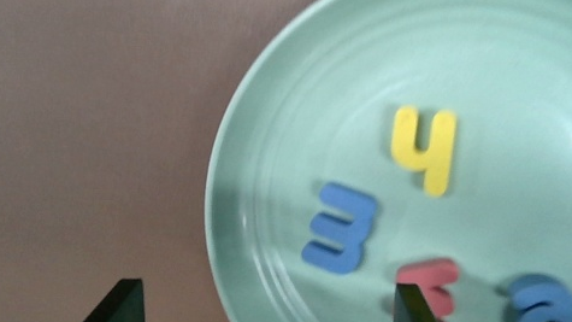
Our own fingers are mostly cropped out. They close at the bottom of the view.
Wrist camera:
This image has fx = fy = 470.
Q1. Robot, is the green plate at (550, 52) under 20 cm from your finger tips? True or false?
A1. true

